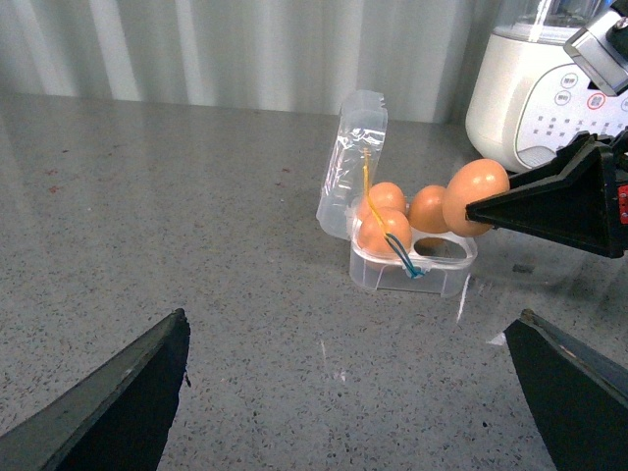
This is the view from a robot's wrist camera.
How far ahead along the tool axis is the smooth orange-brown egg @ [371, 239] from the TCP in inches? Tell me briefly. Roughly 7.2 inches.
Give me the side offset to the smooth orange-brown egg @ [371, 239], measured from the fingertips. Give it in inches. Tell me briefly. 1.4 inches right.
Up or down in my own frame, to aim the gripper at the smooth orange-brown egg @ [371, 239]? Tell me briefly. Move down.
